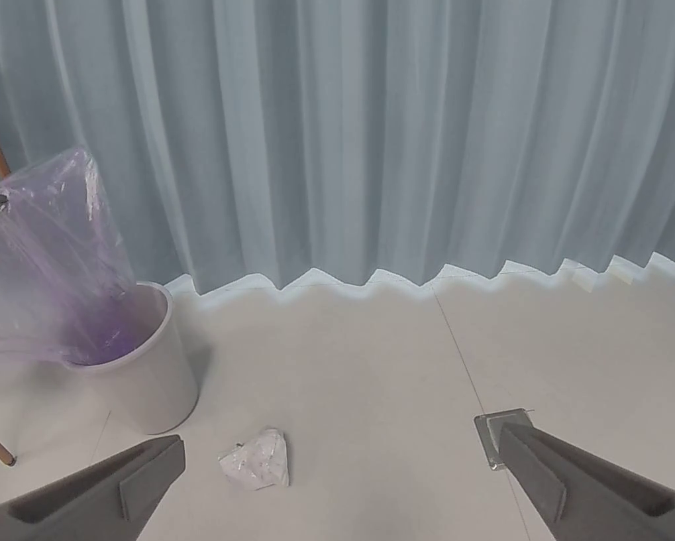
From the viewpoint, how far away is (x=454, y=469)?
20.91 inches

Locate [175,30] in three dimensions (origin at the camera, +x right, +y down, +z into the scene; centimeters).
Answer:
(-33.1, -48.3, 56.8)

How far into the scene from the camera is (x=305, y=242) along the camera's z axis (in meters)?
0.914

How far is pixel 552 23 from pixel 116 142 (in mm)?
1019

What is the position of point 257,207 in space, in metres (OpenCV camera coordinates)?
(-0.195, -0.153, 0.813)

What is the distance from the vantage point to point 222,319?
882 mm

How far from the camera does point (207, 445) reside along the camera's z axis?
589mm

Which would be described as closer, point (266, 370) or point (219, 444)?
point (219, 444)

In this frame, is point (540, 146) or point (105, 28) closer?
point (105, 28)

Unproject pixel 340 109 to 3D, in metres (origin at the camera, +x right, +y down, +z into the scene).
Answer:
(0.006, -0.340, 0.685)

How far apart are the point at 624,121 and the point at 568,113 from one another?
0.578 feet

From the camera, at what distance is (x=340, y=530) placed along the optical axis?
46.2 centimetres

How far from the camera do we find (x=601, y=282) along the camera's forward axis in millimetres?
913

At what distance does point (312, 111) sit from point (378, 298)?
0.504 metres

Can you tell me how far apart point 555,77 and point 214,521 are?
112.1cm

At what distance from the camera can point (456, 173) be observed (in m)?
0.780

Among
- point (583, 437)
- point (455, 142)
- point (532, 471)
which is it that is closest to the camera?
point (532, 471)

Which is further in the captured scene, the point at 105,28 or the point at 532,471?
the point at 105,28

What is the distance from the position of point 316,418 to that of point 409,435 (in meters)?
0.182

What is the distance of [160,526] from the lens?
45.6cm

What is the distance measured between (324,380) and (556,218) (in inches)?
29.37

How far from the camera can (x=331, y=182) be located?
0.804 metres

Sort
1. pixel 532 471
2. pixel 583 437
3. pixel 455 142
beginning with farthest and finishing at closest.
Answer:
pixel 455 142 → pixel 583 437 → pixel 532 471
